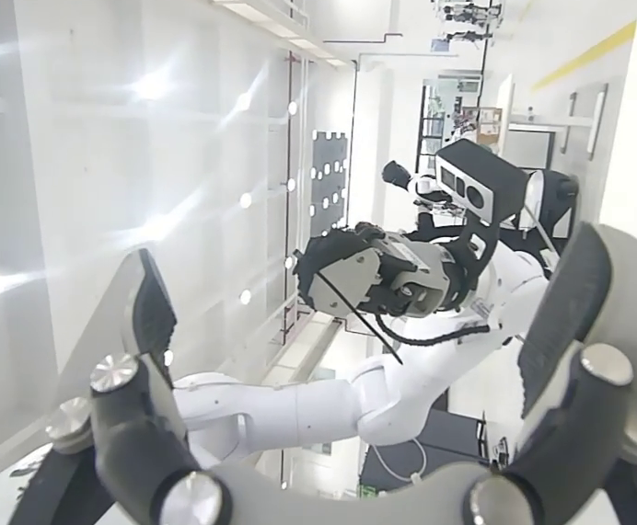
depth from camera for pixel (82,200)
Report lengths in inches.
193.8 inches.
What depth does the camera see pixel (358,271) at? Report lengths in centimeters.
27.5 centimeters.
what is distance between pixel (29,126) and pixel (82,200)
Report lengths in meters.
0.915 meters.
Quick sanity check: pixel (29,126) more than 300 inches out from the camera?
No.
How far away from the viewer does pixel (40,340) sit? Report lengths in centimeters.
498.1 centimeters.
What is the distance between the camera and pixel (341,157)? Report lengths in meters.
7.651 meters.
